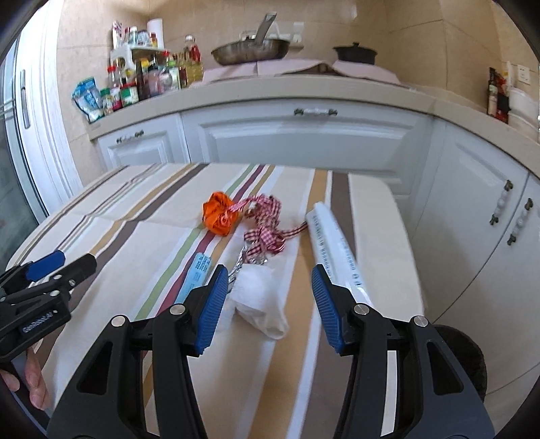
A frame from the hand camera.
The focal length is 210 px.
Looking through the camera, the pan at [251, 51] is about 55 cm away.
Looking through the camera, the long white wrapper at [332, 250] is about 18 cm away.
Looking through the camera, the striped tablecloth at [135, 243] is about 23 cm away.
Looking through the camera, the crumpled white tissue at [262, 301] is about 14 cm away.
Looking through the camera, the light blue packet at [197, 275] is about 18 cm away.
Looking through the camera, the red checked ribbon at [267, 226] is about 21 cm away.
